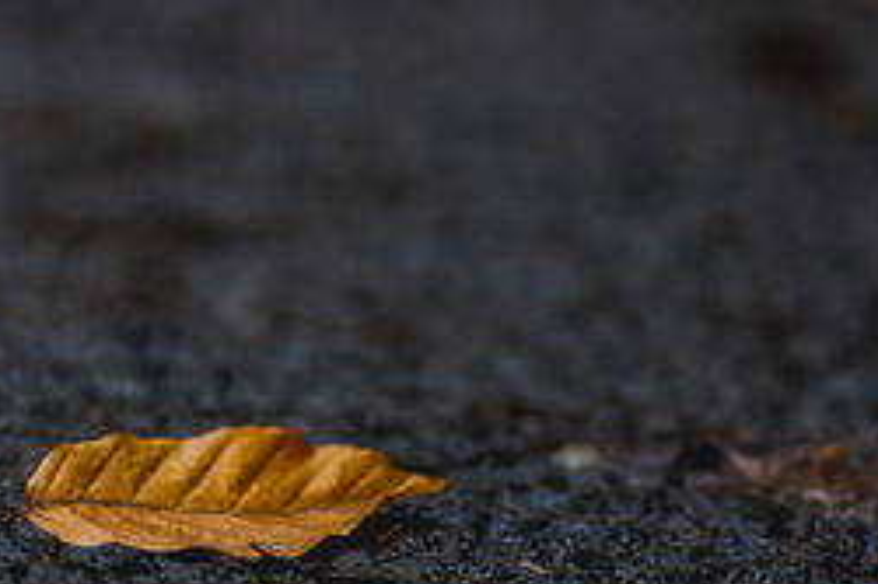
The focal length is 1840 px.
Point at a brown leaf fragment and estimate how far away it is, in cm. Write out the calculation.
Position in the image: (215, 491)
Edge pixels: (26, 494), (442, 487)
Apparent size = sqrt((442 - 26)**2 + (494 - 487)**2) = 416 px
Physical size ~ 7.0 cm
Distance from the camera = focal length * physical size / apparent size = 1840 * 7.0 / 416 = 31.0 cm
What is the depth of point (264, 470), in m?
0.309
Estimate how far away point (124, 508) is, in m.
0.306
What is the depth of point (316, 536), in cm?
30.3
